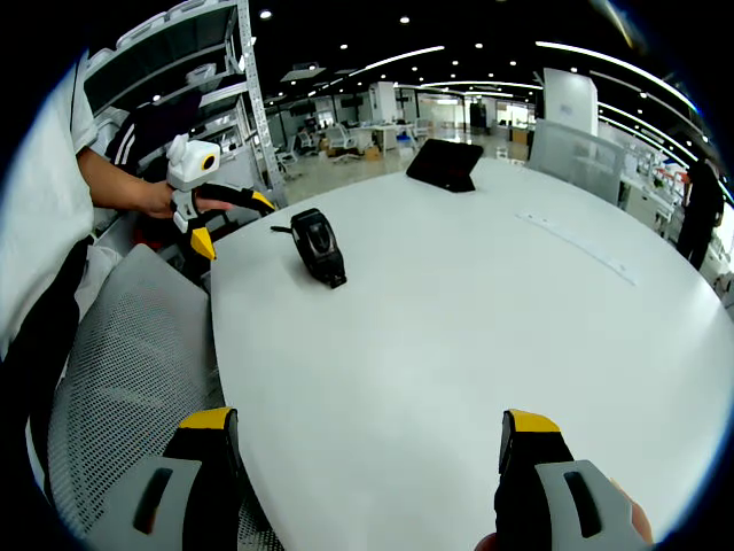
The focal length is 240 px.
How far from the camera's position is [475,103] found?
4.073m

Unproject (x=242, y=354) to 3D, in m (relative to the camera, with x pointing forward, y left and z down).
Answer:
(0.242, 0.146, 0.071)

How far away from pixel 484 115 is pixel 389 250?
6163mm

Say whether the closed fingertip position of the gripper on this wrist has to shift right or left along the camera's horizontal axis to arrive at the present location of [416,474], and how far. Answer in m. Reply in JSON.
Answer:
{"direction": "right", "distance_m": 0.030}

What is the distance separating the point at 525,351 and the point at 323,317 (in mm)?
222

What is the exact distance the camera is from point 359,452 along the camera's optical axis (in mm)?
158

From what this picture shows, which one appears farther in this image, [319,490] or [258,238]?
[258,238]

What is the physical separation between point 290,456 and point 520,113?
625.1cm

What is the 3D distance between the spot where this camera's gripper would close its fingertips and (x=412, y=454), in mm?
73

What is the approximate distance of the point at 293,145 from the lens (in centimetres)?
451.9

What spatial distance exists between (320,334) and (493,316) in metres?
0.190

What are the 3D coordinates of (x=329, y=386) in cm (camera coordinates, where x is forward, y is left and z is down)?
(20.7, 3.7, 8.6)

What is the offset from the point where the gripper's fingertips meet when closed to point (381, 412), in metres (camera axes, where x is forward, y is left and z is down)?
(0.058, -0.005, 0.038)

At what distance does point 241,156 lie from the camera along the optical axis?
1007 millimetres

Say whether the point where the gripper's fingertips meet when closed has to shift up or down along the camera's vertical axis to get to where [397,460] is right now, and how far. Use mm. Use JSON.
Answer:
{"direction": "down", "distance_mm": 66}

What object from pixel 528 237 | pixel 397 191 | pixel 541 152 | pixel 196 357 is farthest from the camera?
pixel 541 152

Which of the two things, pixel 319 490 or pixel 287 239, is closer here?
pixel 319 490

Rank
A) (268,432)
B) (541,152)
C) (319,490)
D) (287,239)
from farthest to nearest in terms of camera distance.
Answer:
(541,152) > (287,239) > (268,432) > (319,490)

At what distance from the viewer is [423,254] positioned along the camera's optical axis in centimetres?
33.9

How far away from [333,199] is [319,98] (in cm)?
598.6

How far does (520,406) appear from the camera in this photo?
164 mm

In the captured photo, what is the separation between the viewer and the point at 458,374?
0.654 ft

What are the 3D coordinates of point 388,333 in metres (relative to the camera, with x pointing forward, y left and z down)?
(0.244, -0.018, 0.043)

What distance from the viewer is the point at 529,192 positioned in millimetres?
511

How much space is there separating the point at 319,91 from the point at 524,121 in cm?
480.7

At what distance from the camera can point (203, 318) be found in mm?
311
